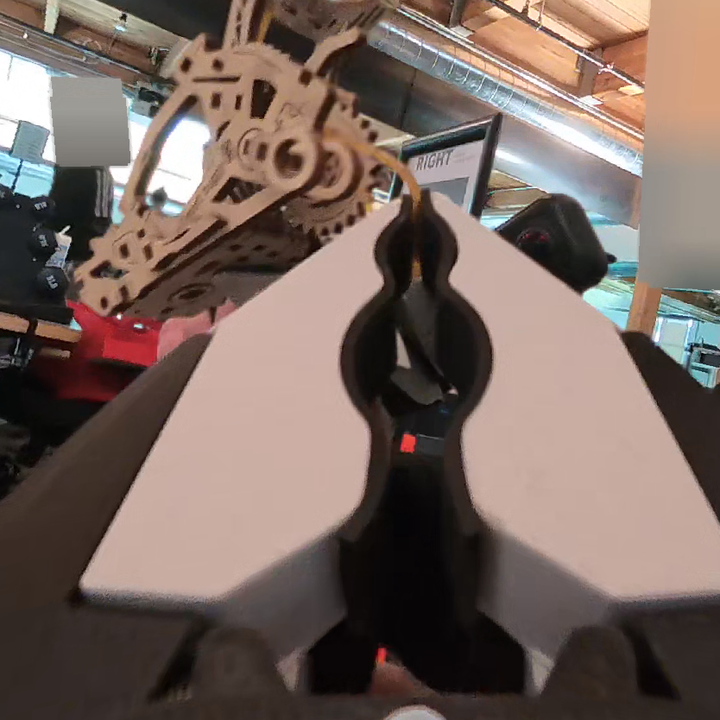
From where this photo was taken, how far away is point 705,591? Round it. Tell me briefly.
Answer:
Roughly 6 cm from the viewpoint.
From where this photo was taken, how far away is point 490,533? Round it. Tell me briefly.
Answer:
Roughly 7 cm from the viewpoint.
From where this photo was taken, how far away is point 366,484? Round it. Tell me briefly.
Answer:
Roughly 8 cm from the viewpoint.
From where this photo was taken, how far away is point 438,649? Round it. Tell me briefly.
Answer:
Roughly 39 cm from the viewpoint.
